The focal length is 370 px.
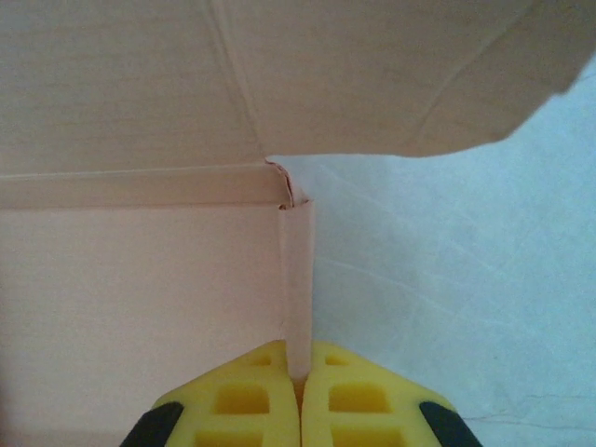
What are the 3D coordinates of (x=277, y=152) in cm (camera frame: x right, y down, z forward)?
(-0.5, -2.1, 10.7)

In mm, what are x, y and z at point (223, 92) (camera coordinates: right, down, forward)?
(-20, -37, 102)

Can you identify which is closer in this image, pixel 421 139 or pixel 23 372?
pixel 421 139

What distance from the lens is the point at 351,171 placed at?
0.357 feet

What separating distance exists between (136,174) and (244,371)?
0.217ft

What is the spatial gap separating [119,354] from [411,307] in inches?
3.78

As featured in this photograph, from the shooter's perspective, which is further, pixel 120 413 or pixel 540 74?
pixel 120 413

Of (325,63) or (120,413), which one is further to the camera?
(120,413)

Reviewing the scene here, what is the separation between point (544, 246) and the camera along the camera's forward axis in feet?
0.347

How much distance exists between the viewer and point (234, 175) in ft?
0.344

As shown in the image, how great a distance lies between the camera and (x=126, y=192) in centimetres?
11.1

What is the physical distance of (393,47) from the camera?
0.093 metres

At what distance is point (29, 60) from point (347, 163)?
99 millimetres

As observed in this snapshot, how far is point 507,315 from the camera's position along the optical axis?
11.0cm

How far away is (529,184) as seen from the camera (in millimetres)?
104

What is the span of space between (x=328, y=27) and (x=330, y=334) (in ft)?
0.292

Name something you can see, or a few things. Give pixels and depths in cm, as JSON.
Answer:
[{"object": "box floor", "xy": [141, 290], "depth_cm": 11.7}]

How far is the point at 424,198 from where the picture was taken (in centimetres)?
10.8
